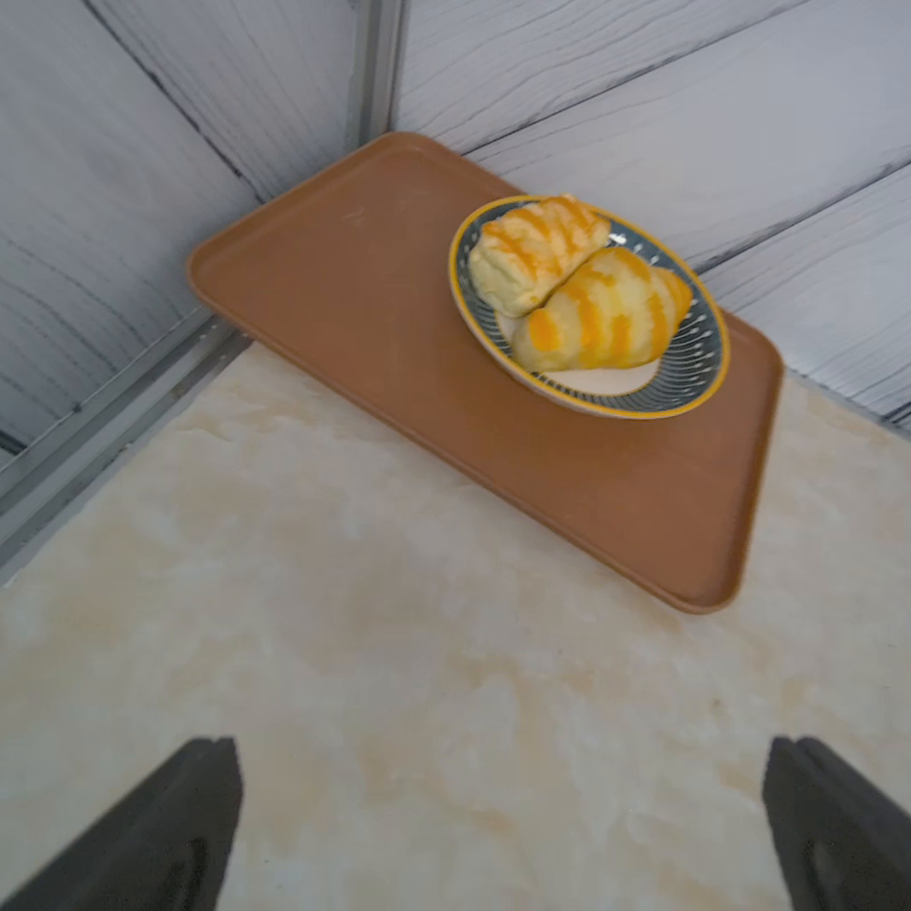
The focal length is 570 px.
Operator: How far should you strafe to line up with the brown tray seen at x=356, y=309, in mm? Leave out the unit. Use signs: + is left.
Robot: 82
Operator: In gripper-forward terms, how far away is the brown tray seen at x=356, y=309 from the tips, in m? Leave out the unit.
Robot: 0.294
